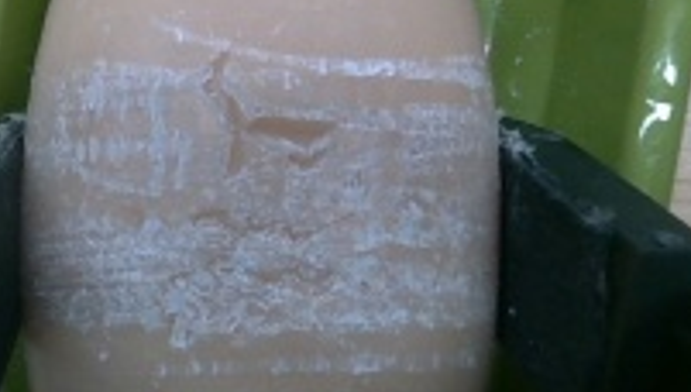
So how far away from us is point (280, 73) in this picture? around 7.1 cm
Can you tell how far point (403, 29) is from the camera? around 7.6 cm
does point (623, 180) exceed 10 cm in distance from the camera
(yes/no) no
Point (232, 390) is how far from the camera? around 7.2 cm
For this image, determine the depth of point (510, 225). around 8.8 cm
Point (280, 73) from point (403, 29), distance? around 1.4 cm
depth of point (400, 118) around 7.6 cm
